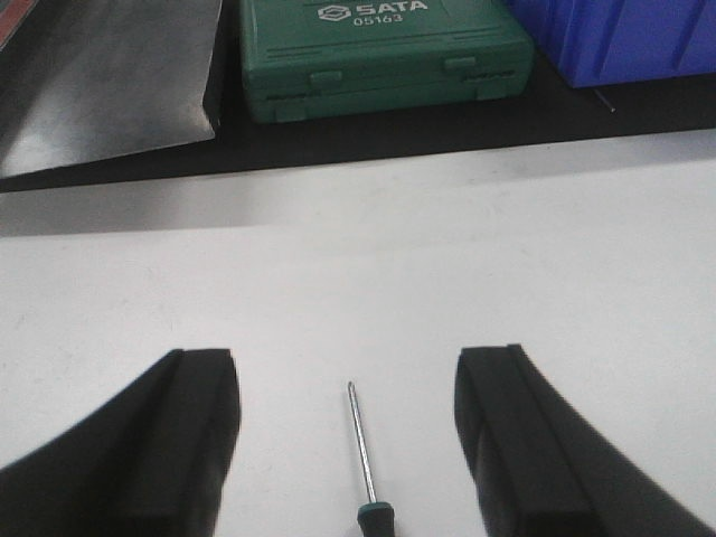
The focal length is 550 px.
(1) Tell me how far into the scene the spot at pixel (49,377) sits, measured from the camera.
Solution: ~486 mm
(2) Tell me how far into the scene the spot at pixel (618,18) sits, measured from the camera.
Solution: ~637 mm
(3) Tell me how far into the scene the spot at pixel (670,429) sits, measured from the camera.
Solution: ~432 mm
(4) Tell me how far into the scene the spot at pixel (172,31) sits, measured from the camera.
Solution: ~798 mm
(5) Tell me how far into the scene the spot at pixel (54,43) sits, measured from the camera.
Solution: ~829 mm
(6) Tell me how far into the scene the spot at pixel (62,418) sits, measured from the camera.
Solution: ~457 mm
